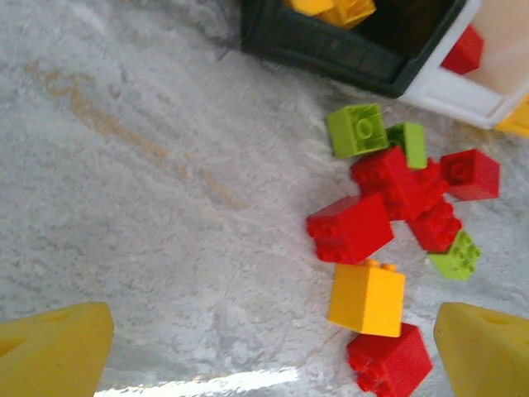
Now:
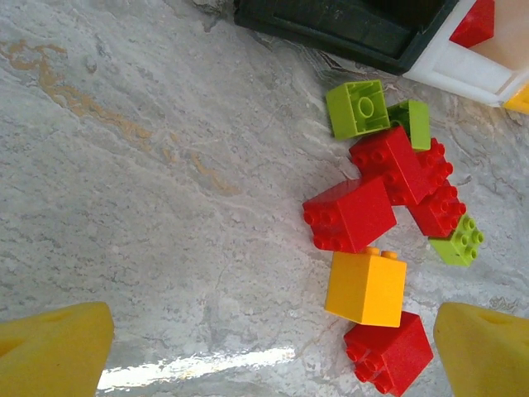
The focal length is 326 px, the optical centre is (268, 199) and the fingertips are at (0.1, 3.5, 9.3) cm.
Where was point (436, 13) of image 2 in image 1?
[426, 43]
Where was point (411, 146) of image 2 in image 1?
[408, 165]
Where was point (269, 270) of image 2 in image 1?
[274, 281]
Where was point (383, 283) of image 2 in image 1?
[382, 293]
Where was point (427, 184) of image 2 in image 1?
[424, 201]
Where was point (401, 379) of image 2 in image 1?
[401, 388]
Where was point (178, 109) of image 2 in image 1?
[192, 130]
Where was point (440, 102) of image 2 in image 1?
[436, 124]
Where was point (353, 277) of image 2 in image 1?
[354, 288]
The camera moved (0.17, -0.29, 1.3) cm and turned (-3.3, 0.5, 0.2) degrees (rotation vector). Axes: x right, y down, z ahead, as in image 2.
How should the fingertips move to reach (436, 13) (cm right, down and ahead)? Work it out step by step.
In image 1: (426, 43)
Lens distortion: small
Corrected for the turn = (426, 43) rotated by (3.3, -0.5, -0.2) degrees = (427, 19)
Parallax in x = 427 - 436 = -9 px, too small to triangulate
Depth by eye ≈ 18.1 cm
Right of the camera ≈ 9.5 cm
Down from the camera ≈ -10.5 cm
From the fingertips = (right, down, depth) - fingertips = (9.5, -10.5, 18.1) - (0.1, 3.5, 9.3) = (9.4, -14.0, 8.8) cm
Is that point where the fingertips would close? no
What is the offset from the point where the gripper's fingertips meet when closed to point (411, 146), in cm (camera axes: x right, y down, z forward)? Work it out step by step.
In image 1: (408, 165)
Lens distortion: small
Corrected for the turn = (408, 165) rotated by (3.3, -0.5, -0.2) degrees = (406, 146)
Parallax in x = 406 - 411 = -5 px, too small to triangulate
Depth by eye ≈ 20.4 cm
Right of the camera = (x - centre x) · depth / focal length = (411 - 268) · 20.4 / 326 = 8.9 cm
Down from the camera = (y - centre y) · depth / focal length = (146 - 199) · 20.4 / 326 = -3.3 cm
From the fingertips = (right, down, depth) - fingertips = (8.9, -3.3, 20.4) - (0.1, 3.5, 9.3) = (8.8, -6.8, 11.1) cm
Is that point where the fingertips would close? no
